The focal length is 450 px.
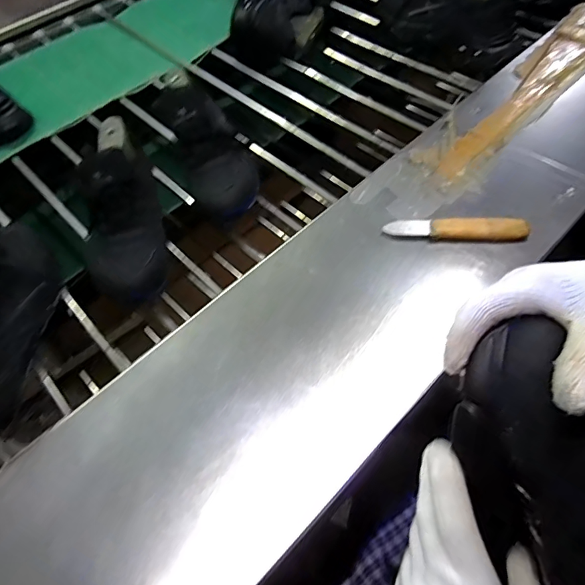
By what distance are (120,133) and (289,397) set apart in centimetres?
39.4

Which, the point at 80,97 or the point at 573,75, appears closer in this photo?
the point at 573,75

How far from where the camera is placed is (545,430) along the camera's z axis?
28.9 cm

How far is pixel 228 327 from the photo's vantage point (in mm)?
479

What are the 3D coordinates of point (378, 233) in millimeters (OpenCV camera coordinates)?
(102, -70, 538)

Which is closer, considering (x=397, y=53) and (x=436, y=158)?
(x=436, y=158)

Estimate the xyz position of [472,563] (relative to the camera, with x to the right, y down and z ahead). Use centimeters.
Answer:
(11.6, 17.5, 29.2)

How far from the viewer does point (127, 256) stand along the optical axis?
0.521 m

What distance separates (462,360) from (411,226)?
0.256m

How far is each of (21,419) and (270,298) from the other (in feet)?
1.582

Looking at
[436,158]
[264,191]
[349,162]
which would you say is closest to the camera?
[436,158]

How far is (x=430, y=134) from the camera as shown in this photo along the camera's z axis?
2.087 ft

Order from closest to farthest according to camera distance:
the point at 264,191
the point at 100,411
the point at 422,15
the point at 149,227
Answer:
the point at 100,411 → the point at 149,227 → the point at 422,15 → the point at 264,191

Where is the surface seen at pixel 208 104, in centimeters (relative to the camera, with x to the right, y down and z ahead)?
(-12.0, -27.0, 64.8)

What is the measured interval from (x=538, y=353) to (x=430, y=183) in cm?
33.5

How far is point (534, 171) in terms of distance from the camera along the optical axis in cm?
59.7

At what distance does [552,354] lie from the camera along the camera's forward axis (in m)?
0.301

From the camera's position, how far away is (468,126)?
637mm

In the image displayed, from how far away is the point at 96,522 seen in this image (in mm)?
400

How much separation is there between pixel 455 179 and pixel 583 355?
37.0cm

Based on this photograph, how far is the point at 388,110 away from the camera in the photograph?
72.6cm

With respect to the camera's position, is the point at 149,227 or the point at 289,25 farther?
the point at 289,25

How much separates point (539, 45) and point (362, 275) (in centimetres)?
54.3
